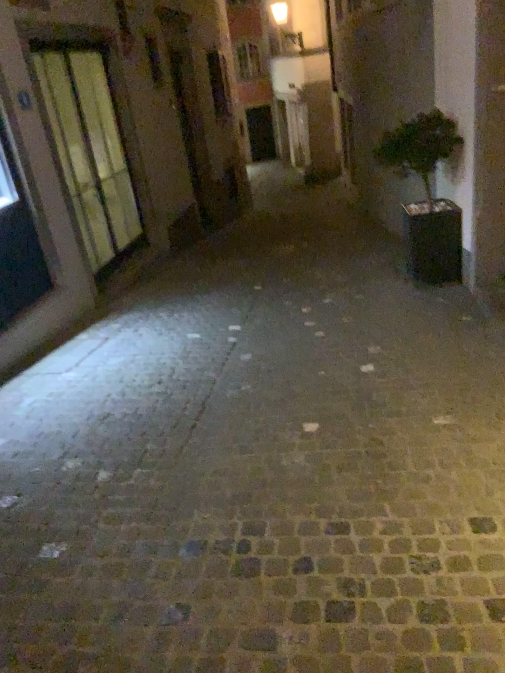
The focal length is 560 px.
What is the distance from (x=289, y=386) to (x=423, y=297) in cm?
191

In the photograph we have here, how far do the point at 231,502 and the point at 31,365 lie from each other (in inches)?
108

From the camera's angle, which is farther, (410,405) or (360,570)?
(410,405)

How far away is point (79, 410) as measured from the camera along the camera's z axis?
11.9 feet

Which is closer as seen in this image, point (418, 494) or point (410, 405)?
point (418, 494)

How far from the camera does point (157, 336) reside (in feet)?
16.2

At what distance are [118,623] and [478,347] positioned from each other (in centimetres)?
279

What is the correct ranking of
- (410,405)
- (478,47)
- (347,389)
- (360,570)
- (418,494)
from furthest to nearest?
1. (478,47)
2. (347,389)
3. (410,405)
4. (418,494)
5. (360,570)

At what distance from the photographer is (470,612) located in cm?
174

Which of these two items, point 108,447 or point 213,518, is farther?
point 108,447

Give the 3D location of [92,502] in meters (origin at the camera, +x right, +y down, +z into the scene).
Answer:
(-0.74, 0.81, 2.63)

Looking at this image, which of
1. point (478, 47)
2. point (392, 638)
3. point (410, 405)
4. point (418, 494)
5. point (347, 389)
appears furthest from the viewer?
point (478, 47)

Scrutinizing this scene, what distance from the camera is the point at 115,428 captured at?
333cm

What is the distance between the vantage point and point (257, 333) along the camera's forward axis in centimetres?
471

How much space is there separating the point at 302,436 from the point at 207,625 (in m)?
1.25

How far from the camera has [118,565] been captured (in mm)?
2201

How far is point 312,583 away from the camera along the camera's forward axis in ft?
6.38

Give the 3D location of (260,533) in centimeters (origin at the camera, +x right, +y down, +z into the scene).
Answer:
(4, 82, 225)

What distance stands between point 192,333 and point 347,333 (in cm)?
137

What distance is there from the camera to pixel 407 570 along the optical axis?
6.35ft

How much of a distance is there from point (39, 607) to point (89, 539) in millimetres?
370

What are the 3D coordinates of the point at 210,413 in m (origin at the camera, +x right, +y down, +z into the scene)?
(-0.25, 0.51, 3.42)

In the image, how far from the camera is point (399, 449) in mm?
2678
